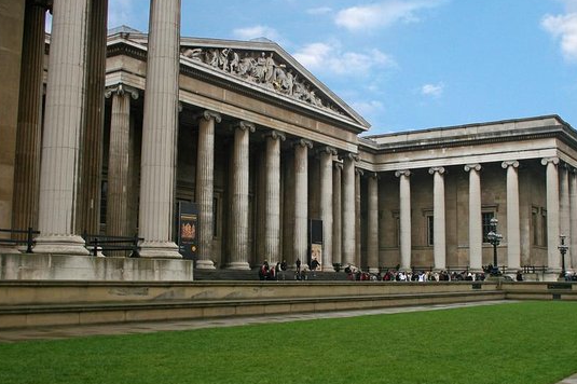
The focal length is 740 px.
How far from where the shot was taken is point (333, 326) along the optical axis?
1989 cm

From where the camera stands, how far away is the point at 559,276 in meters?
62.6

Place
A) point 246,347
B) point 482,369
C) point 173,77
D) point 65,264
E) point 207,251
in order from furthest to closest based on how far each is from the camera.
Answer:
point 207,251, point 173,77, point 65,264, point 246,347, point 482,369

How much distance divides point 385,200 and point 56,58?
58.8m

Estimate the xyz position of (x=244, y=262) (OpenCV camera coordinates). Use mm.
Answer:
(-2994, 4791, 50144)

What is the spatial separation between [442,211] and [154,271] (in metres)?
50.6

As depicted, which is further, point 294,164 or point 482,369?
point 294,164

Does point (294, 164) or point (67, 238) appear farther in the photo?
point (294, 164)

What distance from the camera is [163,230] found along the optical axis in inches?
963

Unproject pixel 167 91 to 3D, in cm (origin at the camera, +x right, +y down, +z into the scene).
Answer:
(-409, -342, 2515)

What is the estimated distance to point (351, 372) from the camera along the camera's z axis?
10.7 meters

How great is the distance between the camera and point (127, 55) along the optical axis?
42828 millimetres

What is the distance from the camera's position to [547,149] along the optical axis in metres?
64.9

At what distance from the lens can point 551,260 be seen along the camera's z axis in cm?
6483

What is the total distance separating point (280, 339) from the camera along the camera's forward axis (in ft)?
52.0

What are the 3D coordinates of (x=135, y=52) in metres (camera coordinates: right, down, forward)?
(-8.85, -8.08, 42.97)

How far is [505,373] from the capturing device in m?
10.6

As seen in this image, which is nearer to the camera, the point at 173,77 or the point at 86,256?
the point at 86,256

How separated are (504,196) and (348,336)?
56924 mm

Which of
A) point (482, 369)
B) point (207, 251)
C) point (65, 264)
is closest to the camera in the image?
point (482, 369)

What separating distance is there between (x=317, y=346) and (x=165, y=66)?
1390 centimetres

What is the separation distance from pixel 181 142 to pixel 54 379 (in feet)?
148

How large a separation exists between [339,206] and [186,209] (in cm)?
2683
